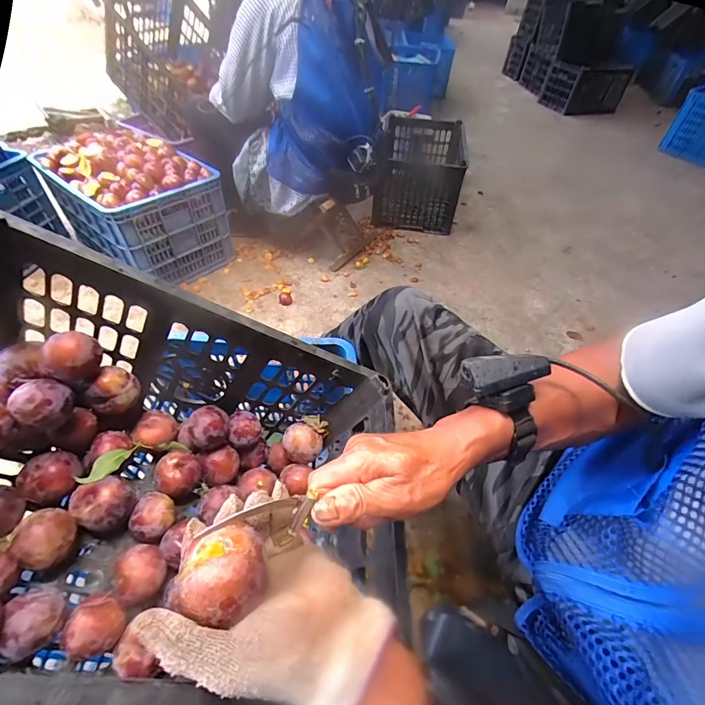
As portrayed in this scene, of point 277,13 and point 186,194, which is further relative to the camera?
point 186,194

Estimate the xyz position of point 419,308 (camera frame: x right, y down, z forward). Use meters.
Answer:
(0.100, -0.065, 0.533)

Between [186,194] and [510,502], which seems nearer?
[510,502]

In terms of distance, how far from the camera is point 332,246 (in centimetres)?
144.2

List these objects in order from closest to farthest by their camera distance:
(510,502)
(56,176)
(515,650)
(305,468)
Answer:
(515,650) < (510,502) < (305,468) < (56,176)

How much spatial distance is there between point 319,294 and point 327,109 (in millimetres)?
540

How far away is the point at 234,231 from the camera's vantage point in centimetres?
155.2

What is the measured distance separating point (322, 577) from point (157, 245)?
1.131 m

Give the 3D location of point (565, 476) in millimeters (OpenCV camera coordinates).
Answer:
(243, 141, 408)

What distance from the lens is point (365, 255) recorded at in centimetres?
142.7

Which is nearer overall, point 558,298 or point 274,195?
point 274,195

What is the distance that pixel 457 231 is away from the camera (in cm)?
164.1

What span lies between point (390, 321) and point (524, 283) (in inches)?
41.27

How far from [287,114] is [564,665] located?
1.219 metres

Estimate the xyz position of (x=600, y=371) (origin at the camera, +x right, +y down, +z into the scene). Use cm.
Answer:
(24.5, 1.9, 35.4)

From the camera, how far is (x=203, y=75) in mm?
1499

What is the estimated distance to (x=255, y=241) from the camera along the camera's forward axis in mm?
1464

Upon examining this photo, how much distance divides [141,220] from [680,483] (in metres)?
1.222

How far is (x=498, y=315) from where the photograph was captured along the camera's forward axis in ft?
4.066

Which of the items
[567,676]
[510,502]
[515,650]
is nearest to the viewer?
[567,676]

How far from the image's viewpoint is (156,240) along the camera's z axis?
1093mm

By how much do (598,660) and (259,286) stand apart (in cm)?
124.6

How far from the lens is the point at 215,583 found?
229 mm
